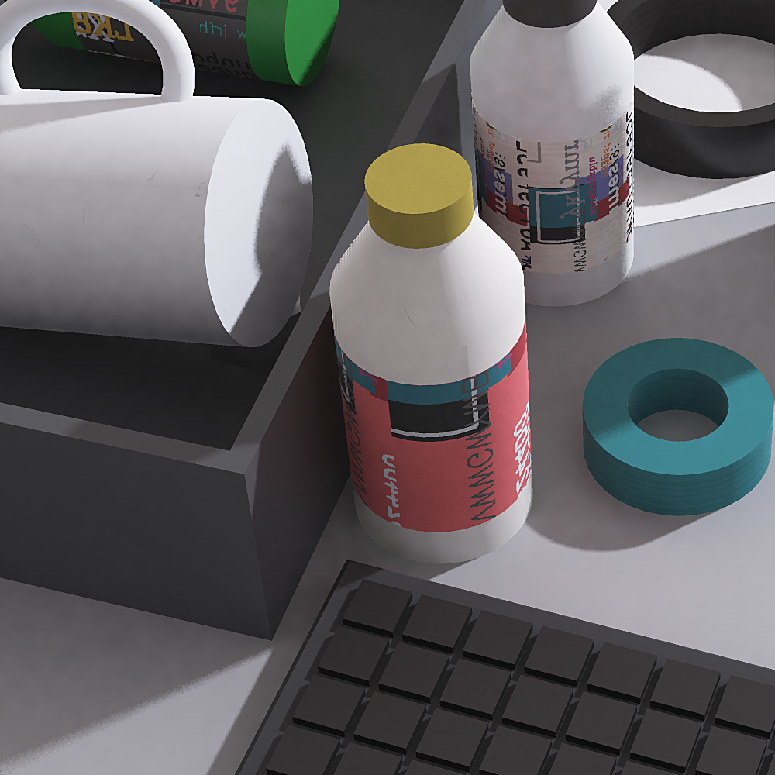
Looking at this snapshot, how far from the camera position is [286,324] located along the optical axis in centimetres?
82.2

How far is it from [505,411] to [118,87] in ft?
0.906

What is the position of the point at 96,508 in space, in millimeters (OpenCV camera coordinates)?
(-86, 36, 734)

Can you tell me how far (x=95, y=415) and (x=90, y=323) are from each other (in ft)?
0.127

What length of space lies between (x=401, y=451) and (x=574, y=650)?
7.8 centimetres

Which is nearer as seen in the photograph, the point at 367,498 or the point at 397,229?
the point at 397,229

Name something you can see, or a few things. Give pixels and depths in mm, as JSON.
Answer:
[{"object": "bottle", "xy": [432, 364], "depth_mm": 707}]

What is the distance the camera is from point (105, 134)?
776 mm

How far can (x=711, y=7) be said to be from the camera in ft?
3.065

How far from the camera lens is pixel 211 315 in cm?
76.8

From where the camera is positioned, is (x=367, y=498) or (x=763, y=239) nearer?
(x=367, y=498)

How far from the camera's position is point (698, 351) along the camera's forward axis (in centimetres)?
79.9

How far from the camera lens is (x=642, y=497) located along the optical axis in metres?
0.775

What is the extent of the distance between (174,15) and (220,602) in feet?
0.836

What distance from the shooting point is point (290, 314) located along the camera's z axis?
816mm

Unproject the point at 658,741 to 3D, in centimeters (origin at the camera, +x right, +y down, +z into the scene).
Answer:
(7.6, 9.9, 69.6)

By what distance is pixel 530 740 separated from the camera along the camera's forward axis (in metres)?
0.699

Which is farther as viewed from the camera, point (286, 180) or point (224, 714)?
point (286, 180)
